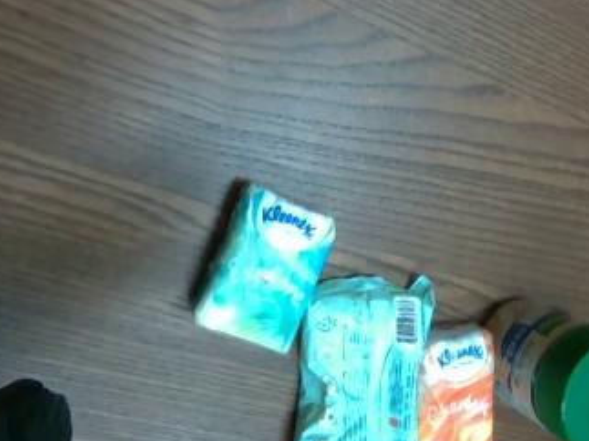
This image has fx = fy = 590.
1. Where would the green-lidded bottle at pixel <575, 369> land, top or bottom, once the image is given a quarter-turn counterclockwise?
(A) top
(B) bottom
(A) top
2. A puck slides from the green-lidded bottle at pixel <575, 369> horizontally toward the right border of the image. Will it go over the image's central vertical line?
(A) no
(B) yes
(A) no
